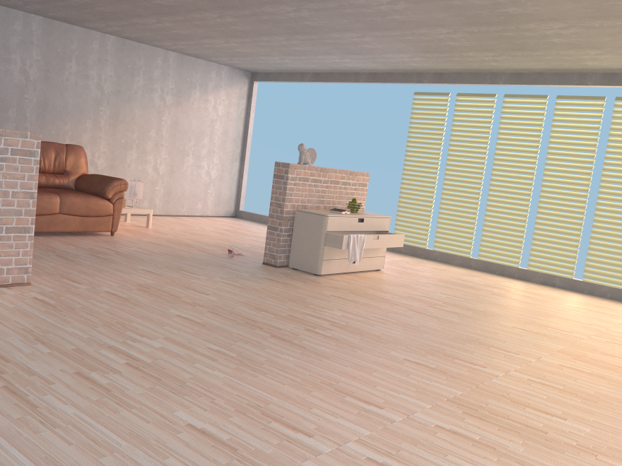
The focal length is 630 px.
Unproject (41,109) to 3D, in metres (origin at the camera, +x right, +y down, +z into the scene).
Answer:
(-3.43, -1.58, 7.88)

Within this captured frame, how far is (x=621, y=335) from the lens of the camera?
17.1 feet

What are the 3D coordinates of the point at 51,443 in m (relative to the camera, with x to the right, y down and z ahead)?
(-0.91, 0.74, 2.16)

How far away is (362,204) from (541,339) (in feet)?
8.64

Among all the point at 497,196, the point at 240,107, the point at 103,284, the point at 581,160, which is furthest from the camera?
the point at 240,107

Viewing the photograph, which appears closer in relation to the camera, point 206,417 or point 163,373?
point 206,417

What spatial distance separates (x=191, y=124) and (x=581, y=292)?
604 cm

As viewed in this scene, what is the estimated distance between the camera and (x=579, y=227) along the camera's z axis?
7.30 metres

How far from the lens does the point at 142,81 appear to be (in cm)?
895

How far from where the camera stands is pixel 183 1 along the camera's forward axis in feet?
19.7

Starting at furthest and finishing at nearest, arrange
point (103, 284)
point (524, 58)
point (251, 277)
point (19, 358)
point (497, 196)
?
point (497, 196) → point (524, 58) → point (251, 277) → point (103, 284) → point (19, 358)

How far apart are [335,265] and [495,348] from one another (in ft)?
7.57

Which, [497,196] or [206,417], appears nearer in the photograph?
[206,417]

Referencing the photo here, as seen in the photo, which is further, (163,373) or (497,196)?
(497,196)

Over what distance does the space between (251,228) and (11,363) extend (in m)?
6.72

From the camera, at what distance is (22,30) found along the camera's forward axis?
24.8ft

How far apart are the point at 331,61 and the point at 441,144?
1.84 m

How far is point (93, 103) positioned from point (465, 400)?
695 cm

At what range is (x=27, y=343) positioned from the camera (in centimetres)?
314

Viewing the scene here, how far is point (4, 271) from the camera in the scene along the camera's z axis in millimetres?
4164

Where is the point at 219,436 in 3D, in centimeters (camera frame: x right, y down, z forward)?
(-35, 78, 239)

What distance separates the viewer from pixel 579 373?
3.92 meters

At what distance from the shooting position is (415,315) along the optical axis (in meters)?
4.96
